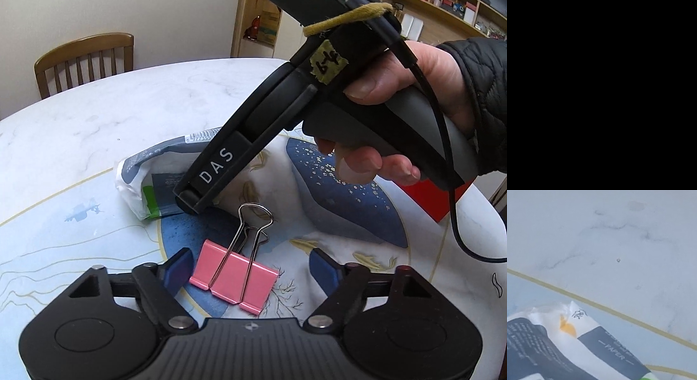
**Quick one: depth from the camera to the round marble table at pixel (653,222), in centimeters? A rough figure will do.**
~27 cm.

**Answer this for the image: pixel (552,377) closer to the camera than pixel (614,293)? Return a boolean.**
True

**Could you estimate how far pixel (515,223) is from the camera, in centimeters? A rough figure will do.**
~28 cm.

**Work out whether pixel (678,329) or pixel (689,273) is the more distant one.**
Pixel (689,273).

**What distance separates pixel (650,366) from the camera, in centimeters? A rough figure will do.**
~17 cm.

